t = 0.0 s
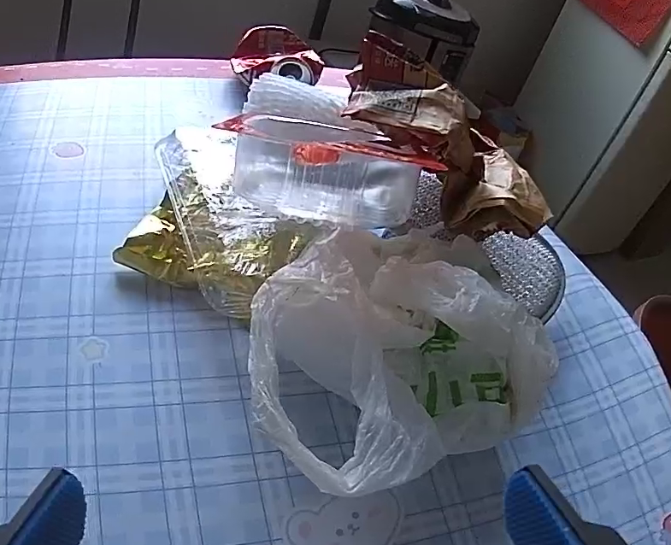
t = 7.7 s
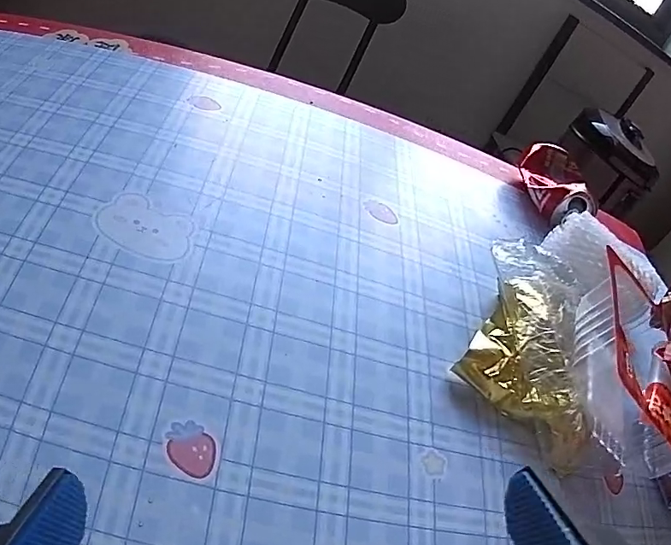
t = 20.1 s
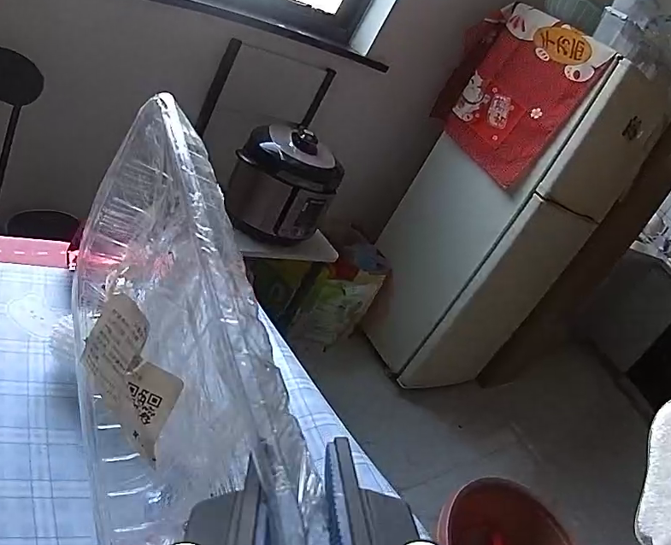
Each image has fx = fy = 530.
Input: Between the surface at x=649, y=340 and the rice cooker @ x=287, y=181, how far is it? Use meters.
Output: 2.723 meters
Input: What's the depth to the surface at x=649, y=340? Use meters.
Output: 2.888 meters
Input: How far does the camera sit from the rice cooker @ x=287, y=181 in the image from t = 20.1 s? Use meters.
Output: 1.277 meters
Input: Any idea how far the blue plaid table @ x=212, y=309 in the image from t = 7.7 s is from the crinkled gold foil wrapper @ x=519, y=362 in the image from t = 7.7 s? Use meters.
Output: 0.199 meters
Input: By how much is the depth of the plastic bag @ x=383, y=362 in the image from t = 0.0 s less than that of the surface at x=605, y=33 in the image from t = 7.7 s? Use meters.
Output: 0.992 meters
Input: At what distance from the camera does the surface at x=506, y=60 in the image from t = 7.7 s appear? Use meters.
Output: 1.328 meters
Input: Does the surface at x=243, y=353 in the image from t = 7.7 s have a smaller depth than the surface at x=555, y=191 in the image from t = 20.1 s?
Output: Yes
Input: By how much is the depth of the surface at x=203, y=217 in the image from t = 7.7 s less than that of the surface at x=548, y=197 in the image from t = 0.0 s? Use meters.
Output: 1.379 meters
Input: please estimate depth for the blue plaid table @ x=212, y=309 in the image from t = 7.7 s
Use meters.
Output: 0.298 meters
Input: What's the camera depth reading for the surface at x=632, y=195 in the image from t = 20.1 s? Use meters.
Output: 1.742 meters
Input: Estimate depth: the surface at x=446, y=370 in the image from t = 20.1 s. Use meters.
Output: 1.949 meters
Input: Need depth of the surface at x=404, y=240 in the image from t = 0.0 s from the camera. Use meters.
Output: 0.324 meters
